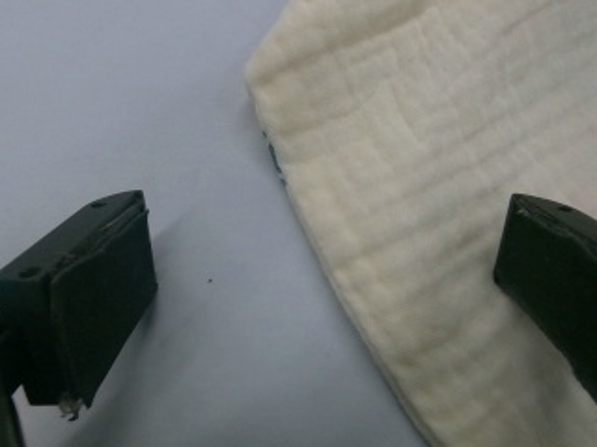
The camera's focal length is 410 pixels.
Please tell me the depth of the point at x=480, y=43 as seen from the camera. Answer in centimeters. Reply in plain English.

From where the picture was taken, the point at x=480, y=43 is about 12.7 cm away.

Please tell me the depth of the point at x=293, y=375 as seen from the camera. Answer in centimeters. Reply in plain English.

From where the picture was taken, the point at x=293, y=375 is about 9.1 cm away.

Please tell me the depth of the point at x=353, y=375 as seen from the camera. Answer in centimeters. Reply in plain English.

From where the picture was taken, the point at x=353, y=375 is about 9.1 cm away.

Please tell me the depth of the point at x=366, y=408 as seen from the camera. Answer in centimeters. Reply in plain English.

From where the picture was taken, the point at x=366, y=408 is about 8.9 cm away.

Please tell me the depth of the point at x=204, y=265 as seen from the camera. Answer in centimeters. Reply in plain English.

From where the picture was taken, the point at x=204, y=265 is about 10.1 cm away.

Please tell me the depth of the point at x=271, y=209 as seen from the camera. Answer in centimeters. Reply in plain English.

From where the picture was taken, the point at x=271, y=209 is about 10.8 cm away.

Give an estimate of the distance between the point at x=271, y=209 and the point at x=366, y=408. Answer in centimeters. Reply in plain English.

Taking depth into account, the point at x=271, y=209 and the point at x=366, y=408 are 5.3 cm apart.

